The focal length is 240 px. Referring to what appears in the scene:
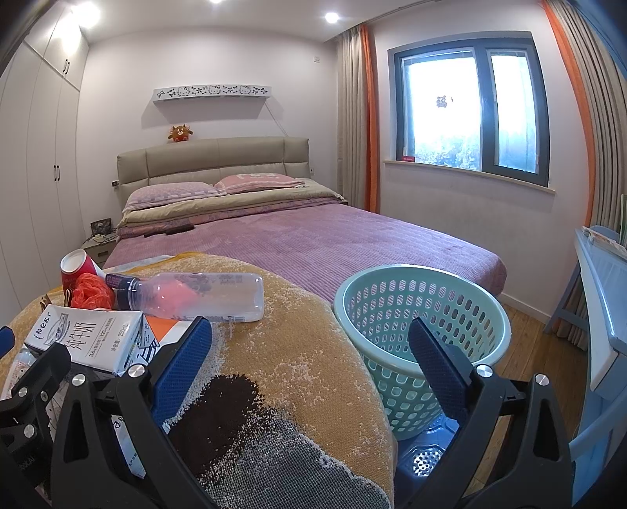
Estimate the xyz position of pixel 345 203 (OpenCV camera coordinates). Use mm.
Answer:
(285, -464, 2161)

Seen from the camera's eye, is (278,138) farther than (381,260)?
Yes

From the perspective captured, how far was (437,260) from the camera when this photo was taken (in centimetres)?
89.5

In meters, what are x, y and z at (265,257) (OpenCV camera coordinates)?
(-0.188, 0.010, 0.925)

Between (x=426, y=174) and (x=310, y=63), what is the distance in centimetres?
190.2

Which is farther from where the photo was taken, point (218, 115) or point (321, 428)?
point (218, 115)

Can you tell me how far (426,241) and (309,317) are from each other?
103.3 centimetres

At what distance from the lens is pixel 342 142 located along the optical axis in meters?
2.587

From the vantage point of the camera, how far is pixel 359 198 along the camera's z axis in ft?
8.245

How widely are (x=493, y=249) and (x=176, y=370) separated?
6.527ft

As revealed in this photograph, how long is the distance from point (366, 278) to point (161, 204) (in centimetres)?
152.8

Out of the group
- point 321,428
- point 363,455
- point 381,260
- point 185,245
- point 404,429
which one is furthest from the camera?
point 185,245

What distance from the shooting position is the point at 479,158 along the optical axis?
1503 millimetres

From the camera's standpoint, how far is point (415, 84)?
1.797 metres

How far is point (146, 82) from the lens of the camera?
141.7 centimetres

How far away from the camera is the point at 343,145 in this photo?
258.1cm

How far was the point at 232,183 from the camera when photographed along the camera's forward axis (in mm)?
1682

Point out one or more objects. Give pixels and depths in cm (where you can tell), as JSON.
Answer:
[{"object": "yellow-brown blanket", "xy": [306, 352], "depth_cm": 20.9}, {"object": "mint basket", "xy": [423, 313]}]
